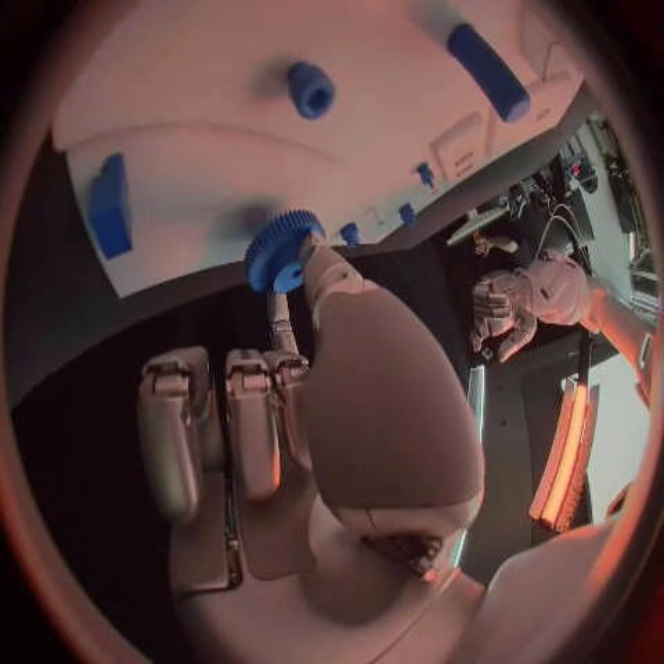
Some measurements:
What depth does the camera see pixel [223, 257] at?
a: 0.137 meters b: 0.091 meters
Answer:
a: 0.137 meters
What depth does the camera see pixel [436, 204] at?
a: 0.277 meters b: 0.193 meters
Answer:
a: 0.277 meters
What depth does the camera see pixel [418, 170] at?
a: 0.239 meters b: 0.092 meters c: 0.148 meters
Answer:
c: 0.148 meters
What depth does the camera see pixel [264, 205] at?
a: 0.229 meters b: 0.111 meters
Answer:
b: 0.111 meters
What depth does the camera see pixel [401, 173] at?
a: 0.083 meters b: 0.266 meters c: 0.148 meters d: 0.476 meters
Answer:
c: 0.148 meters
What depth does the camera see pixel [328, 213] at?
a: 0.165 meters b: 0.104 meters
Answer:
a: 0.165 meters
